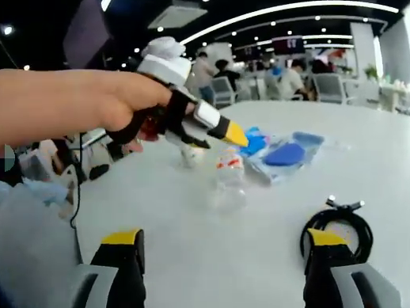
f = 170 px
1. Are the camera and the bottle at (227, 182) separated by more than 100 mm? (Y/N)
Y
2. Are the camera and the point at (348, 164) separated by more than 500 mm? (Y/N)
N
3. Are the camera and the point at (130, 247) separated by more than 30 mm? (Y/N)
Y
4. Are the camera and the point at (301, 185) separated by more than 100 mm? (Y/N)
Y
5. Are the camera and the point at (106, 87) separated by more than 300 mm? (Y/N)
N
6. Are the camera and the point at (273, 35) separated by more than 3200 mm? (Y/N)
Y
